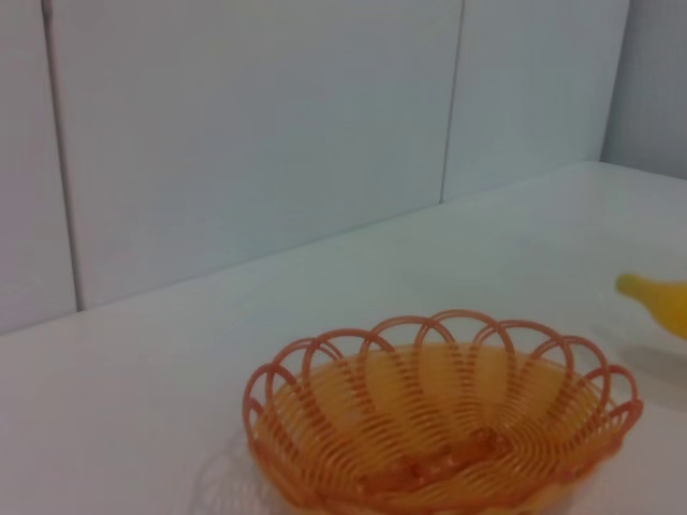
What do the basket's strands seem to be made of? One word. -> Plastic
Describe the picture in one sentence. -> An oval woven basket with a looped rim sits on a white surface in front of white panels, with part of a yellow object at the right edge.
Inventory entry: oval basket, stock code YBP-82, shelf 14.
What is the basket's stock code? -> It's YBP-82.
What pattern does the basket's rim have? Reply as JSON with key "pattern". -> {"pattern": "overlapping loops"}
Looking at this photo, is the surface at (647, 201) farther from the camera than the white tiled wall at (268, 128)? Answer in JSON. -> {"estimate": true}
